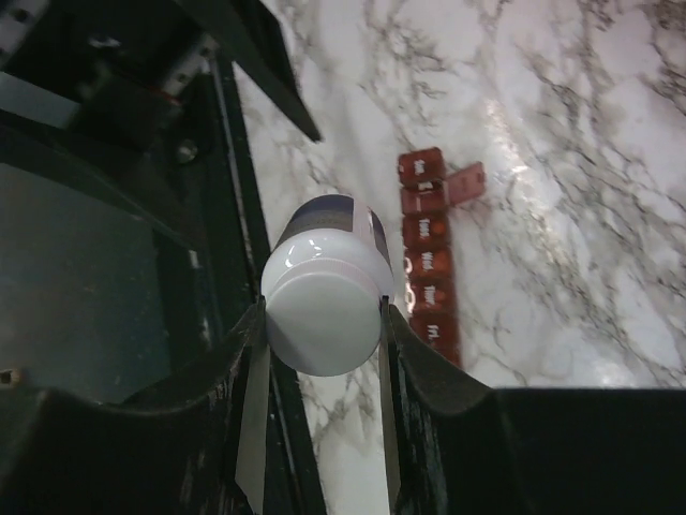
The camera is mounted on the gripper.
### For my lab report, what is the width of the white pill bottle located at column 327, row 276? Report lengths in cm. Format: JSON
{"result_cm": 4.8}

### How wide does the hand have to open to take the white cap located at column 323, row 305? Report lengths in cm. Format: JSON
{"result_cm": 3.6}

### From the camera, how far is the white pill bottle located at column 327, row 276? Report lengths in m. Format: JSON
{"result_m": 0.130}

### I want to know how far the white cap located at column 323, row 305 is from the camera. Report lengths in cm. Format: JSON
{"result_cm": 13.4}

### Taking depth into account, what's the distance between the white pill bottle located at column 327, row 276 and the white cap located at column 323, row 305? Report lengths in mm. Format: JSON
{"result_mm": 10}

